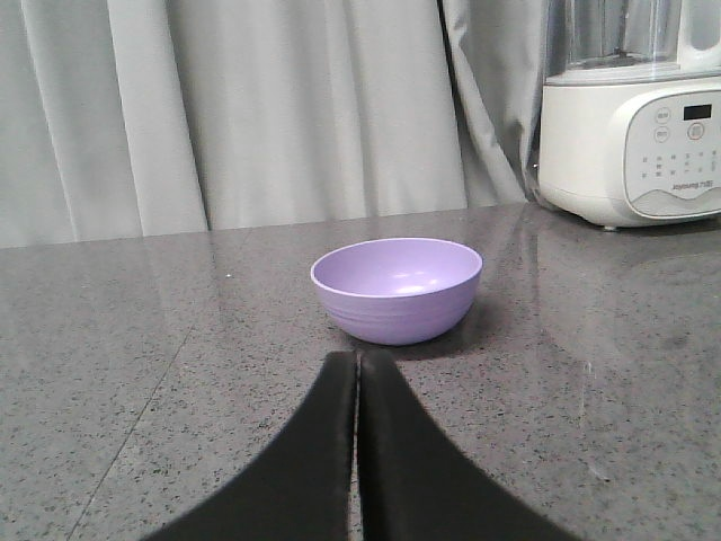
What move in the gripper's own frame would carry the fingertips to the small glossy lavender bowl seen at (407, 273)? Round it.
Go 0.04 m to the right, 0.13 m down and 0.36 m forward.
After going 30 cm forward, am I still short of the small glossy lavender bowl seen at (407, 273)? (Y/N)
Y.
